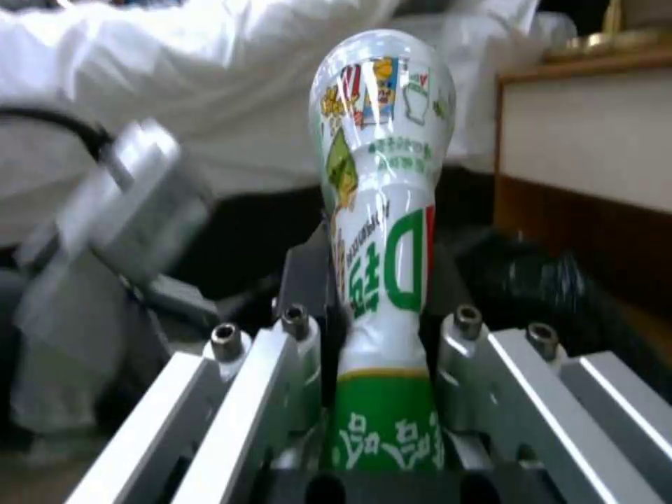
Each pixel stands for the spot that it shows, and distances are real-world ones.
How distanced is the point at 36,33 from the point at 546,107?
75.5cm

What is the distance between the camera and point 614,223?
0.75 metres

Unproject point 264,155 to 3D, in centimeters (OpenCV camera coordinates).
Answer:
(-11.1, -11.2, 52.7)

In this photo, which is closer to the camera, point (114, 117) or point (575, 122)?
point (114, 117)

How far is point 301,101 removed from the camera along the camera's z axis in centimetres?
53.4

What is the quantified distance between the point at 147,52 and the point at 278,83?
0.17m

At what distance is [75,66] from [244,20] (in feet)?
0.70

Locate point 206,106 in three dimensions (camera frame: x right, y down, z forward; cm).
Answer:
(-17.9, -15.0, 46.7)

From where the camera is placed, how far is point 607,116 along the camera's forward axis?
0.50 meters

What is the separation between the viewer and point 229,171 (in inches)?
20.19

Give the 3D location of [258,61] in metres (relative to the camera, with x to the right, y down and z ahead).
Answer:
(-0.111, -0.200, 0.480)

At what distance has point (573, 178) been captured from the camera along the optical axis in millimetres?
565

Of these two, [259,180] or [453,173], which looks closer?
[259,180]

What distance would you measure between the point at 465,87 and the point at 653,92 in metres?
0.28

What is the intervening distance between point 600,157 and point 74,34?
0.74 m

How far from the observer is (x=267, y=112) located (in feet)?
1.68

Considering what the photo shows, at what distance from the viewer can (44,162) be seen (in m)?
0.41

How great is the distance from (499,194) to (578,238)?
0.25 m

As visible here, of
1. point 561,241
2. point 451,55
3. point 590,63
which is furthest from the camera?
point 561,241

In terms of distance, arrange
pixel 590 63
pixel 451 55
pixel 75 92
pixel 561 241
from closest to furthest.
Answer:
pixel 75 92
pixel 590 63
pixel 451 55
pixel 561 241

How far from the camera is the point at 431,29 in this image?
0.63 m

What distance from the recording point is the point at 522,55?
67.8 centimetres
